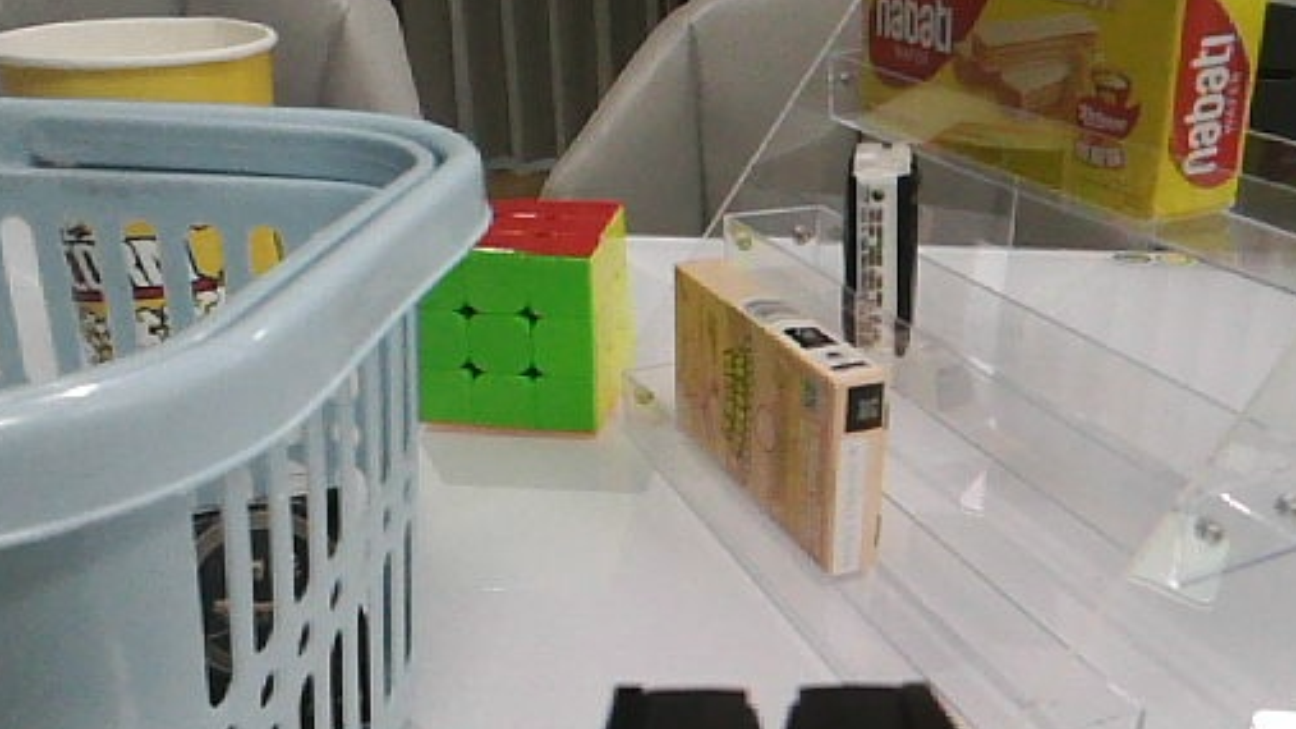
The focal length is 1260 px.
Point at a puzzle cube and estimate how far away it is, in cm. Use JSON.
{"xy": [522, 321], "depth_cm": 58.5}
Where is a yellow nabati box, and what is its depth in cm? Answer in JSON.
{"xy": [1064, 37], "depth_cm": 45.5}
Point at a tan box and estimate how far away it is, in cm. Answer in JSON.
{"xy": [780, 405], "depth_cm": 51.2}
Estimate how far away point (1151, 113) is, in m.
0.425
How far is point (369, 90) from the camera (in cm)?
100.8
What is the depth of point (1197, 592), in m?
0.498
